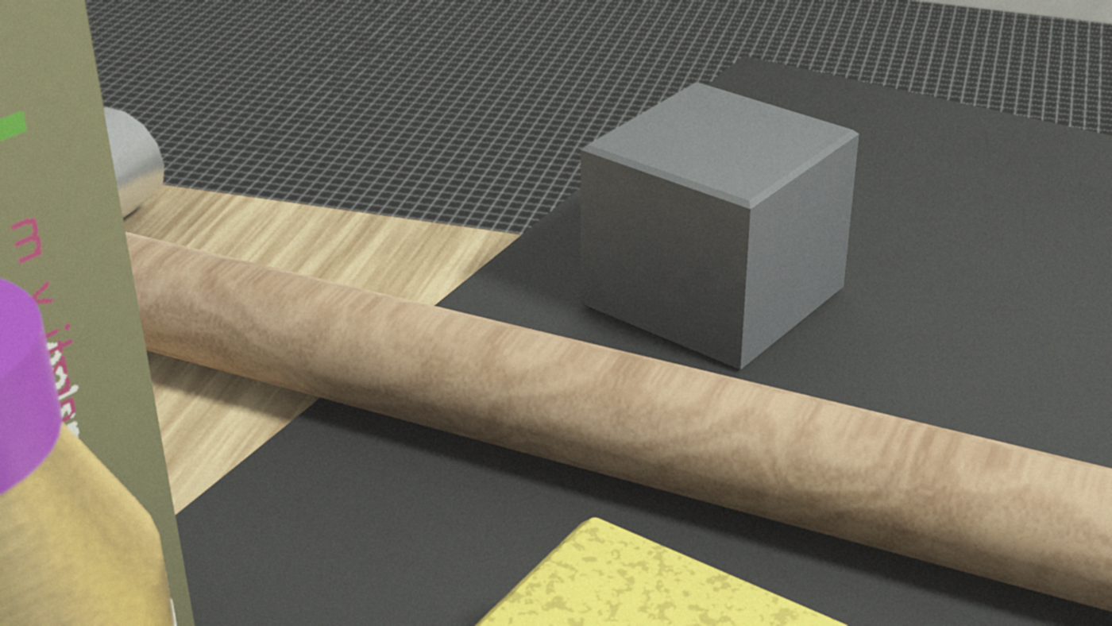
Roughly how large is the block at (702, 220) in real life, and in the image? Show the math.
Real size ≈ 6.8 cm
Opposite edges: (581, 183), (845, 264)
Size in the image = √((845 − 581)² + (264 − 183)²) = 276 px
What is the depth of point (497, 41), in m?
2.767
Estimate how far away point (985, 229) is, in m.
0.414
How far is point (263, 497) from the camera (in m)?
0.324
